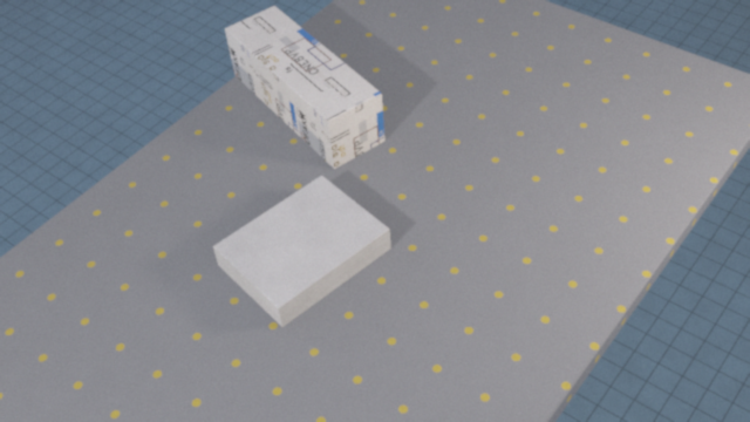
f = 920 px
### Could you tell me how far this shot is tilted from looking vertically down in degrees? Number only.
43

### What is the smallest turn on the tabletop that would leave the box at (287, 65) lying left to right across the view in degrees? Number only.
53

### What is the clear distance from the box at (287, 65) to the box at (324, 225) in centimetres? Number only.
4

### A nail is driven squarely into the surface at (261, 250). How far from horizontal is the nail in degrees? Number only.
90

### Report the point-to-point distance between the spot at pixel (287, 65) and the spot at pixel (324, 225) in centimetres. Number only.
24

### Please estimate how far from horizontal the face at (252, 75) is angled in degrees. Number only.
90

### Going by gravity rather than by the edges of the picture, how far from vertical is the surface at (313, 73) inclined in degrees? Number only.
90

